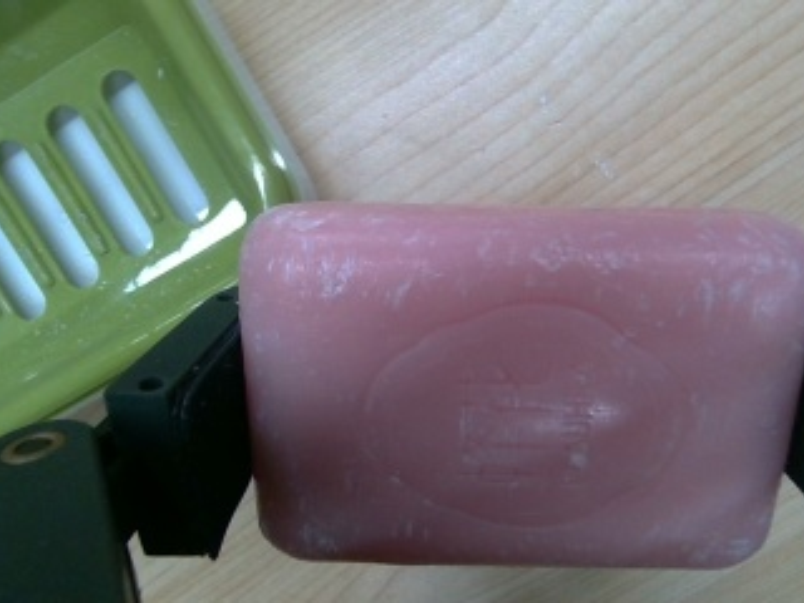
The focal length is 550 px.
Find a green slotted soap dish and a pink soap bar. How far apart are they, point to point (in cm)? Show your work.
Green slotted soap dish: at (36, 214), depth: about 14.4 cm
Pink soap bar: at (528, 383), depth: about 7.2 cm
Offset in the image plane: about 12.5 cm
Depth offset = 14.4 - 7.2 = 7.2 cm
Straight-line distance = sqrt(offset in the image plane^2 + depth offset^2) = sqrt(12.5^2 + 7.2^2) = 14.4 cm
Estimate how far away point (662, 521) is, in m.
0.08
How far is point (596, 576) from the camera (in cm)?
16.7
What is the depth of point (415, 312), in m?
0.07
